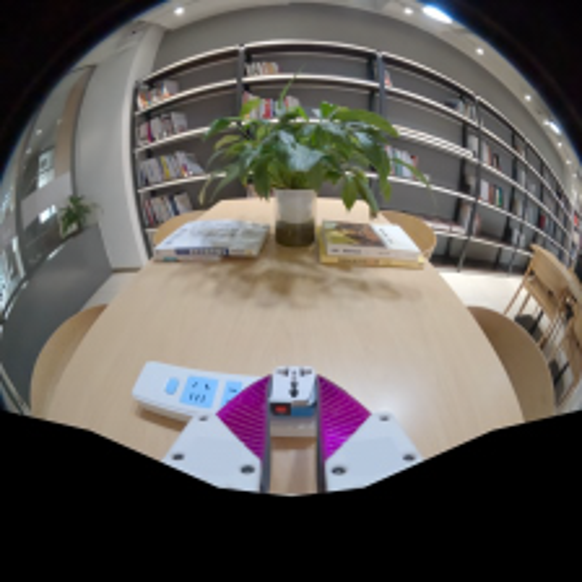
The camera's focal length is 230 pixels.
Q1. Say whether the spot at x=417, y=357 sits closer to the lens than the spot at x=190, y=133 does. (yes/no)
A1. Yes.

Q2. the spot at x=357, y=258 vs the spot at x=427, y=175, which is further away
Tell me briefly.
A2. The spot at x=427, y=175 is more distant.

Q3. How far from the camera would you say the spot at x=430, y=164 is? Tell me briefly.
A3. I'd estimate 1.62 meters.

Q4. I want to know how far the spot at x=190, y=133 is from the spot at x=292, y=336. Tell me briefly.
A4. Around 1.88 meters, point to point.

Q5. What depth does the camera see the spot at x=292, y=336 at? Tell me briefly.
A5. The depth is 0.29 meters.

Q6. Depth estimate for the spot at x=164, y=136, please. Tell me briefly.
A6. The depth is 1.41 meters.

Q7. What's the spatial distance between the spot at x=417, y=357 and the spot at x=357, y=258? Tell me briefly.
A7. Straight line: 0.24 meters.

